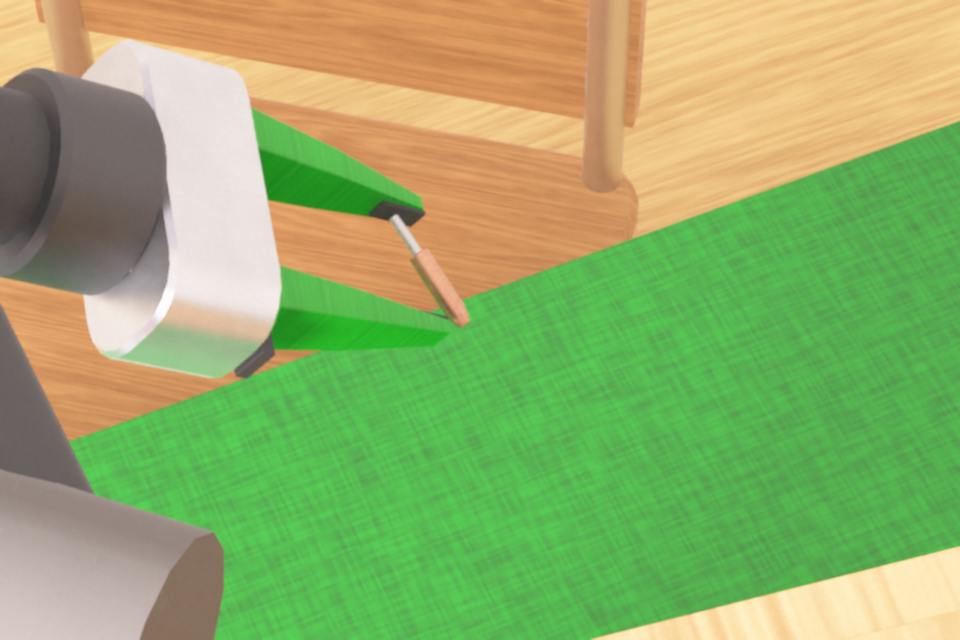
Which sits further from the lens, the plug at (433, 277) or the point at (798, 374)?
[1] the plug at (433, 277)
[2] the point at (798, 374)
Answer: [2]
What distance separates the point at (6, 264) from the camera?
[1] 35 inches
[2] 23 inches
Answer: [1]
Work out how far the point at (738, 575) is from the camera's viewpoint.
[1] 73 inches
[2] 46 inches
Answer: [2]
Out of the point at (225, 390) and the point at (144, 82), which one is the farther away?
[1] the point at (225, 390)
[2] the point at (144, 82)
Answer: [1]
